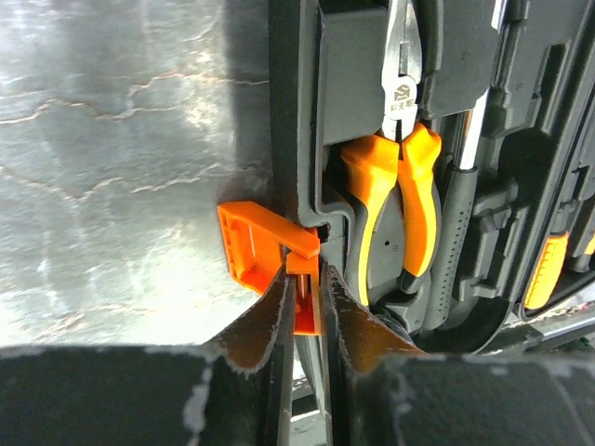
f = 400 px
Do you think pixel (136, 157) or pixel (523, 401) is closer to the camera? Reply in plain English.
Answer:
Pixel (523, 401) is closer to the camera.
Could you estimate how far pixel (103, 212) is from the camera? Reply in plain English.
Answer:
The depth is 13.6 cm.
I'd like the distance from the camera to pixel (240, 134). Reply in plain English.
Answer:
It's 14.5 cm away.
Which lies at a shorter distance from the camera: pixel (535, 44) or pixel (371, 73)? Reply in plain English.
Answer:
Pixel (371, 73), by the look of it.
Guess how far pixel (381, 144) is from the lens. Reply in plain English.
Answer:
I'd say 14.2 cm.
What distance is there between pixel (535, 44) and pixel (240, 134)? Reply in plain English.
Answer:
That's roughly 12.1 cm.
